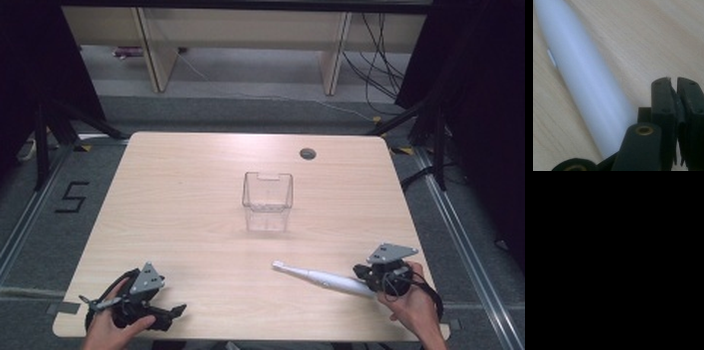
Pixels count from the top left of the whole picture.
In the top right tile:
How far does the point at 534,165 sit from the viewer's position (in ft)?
0.41

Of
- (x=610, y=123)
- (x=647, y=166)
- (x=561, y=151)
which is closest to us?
(x=647, y=166)

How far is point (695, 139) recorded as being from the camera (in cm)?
7.3

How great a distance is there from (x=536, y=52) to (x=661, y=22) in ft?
0.29

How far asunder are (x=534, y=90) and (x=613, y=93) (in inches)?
2.48

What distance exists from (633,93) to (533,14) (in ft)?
0.30

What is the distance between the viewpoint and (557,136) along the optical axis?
13.0 cm

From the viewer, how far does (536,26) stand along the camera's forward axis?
157mm

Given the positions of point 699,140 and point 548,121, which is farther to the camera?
point 548,121

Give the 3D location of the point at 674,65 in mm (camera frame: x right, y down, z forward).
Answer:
(37, -13, 140)

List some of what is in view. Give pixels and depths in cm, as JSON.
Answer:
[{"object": "toothbrush", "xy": [577, 74], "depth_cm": 10.6}]

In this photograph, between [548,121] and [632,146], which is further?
[548,121]

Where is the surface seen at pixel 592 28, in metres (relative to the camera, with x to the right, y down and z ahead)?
(-0.018, -0.040, 0.154)

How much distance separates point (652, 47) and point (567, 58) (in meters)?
0.06

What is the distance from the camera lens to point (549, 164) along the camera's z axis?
0.409 feet

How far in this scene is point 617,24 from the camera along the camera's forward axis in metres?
0.15

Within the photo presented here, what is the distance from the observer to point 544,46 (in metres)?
0.15

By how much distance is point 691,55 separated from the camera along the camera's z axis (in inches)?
5.58
